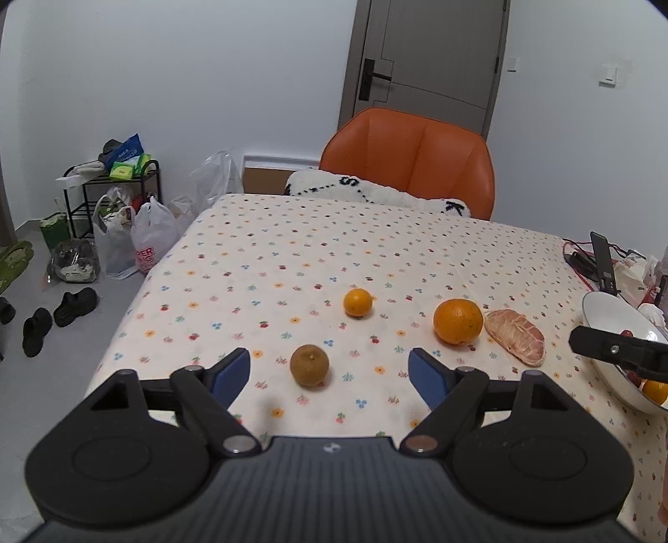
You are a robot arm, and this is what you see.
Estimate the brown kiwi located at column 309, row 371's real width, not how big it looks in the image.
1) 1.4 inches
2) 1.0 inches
2) 1.0 inches
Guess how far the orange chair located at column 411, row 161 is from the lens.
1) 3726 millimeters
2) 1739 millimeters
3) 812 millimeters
3) 812 millimeters
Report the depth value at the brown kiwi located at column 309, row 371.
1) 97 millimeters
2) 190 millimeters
2) 190 millimeters
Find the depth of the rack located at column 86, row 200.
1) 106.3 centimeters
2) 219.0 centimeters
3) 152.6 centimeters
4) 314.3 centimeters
3) 152.6 centimeters
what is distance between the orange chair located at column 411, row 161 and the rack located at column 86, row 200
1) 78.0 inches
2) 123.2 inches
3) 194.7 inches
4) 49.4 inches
1) 78.0 inches
